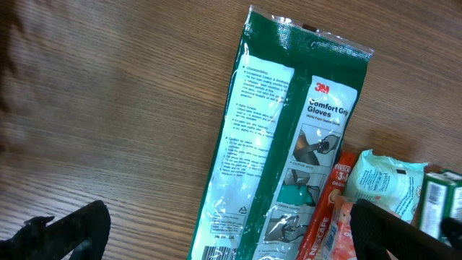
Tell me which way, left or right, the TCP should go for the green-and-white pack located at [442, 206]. right
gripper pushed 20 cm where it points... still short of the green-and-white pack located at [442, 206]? No
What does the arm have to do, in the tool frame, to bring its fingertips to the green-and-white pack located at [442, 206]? Right 23.1 cm, down 11.4 cm, forward 12.2 cm
